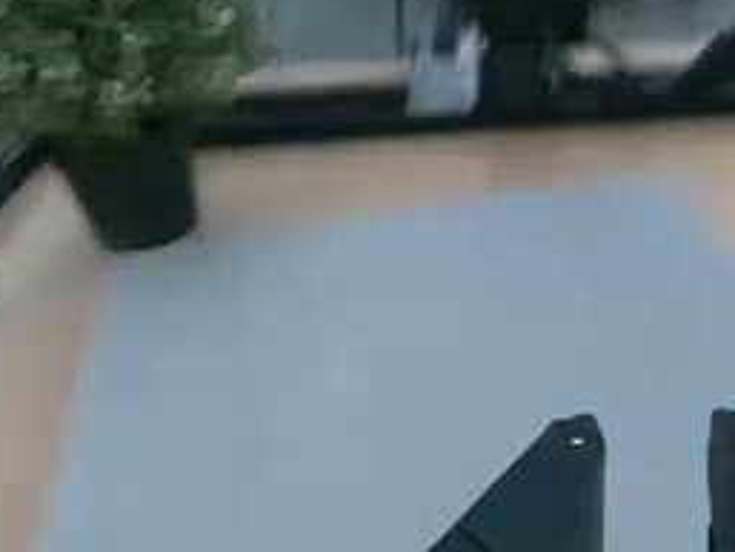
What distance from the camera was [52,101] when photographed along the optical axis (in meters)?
0.510

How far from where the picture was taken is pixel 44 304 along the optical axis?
57.2cm

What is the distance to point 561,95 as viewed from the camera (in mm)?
697

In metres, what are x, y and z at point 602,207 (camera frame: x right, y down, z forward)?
(0.150, -0.044, 0.577)

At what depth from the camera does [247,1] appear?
1.823 ft

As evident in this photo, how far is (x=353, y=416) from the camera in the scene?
17.38 inches

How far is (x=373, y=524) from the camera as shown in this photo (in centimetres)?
38.2

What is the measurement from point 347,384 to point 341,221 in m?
0.169

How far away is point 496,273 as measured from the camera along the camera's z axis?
20.79 inches

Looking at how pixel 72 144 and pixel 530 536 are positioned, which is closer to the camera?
pixel 530 536

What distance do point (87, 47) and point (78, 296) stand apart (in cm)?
14.4

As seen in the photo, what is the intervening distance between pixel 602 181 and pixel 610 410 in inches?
9.25

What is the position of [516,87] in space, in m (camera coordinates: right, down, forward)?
(0.114, -0.143, 0.696)

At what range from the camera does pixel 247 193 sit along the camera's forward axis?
0.664m

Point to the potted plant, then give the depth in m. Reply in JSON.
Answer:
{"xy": [81, 24], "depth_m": 0.510}

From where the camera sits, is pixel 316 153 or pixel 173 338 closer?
pixel 173 338

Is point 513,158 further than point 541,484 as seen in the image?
Yes

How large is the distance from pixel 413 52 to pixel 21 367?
1.386 ft
